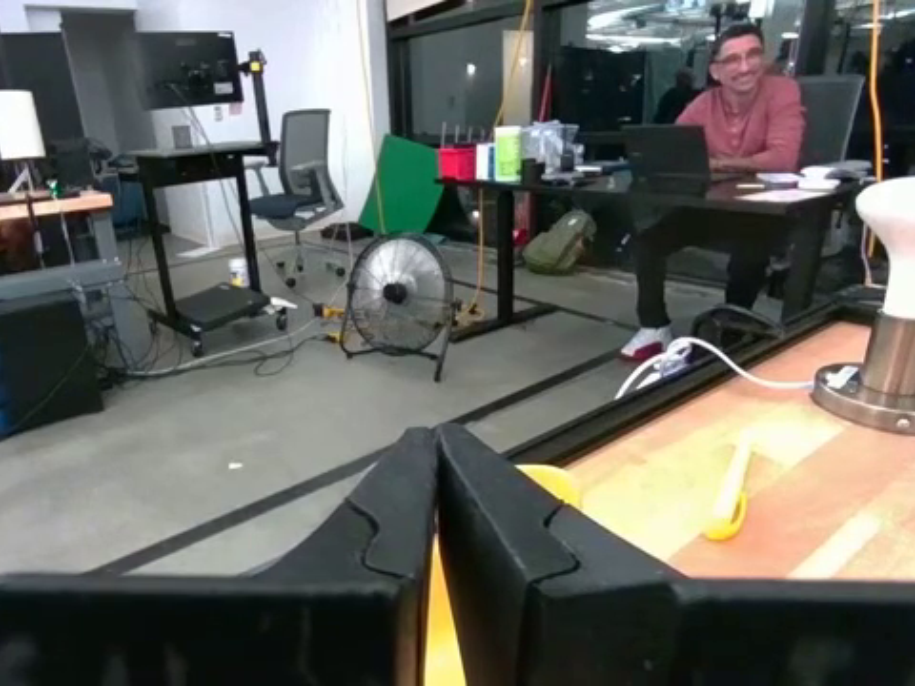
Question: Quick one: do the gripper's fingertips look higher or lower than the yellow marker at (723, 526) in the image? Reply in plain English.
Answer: The gripper's fingertips are higher in the image.

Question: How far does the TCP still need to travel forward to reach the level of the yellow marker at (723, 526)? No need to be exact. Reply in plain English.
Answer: About 210 mm.

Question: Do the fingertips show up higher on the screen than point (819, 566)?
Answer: Yes.

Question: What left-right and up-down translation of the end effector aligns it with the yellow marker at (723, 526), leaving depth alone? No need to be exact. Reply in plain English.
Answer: It needs 193 mm right and 167 mm down.

